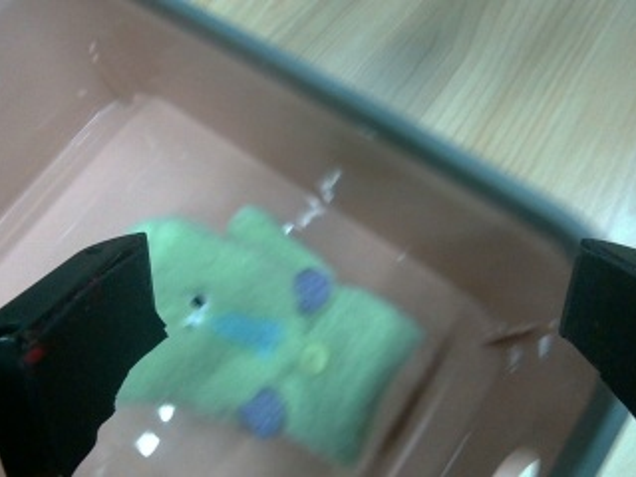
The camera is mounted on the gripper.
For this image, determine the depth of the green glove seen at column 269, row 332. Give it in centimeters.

It's about 15.3 cm away.

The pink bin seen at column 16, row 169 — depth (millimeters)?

About 226 mm from the camera.

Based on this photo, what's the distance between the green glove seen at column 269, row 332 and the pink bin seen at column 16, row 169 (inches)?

6.8 in or so.

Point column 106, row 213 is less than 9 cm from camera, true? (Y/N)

N

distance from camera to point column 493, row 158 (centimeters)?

About 21.2 cm from the camera.

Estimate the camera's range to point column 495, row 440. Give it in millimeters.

The camera is 147 mm from point column 495, row 440.

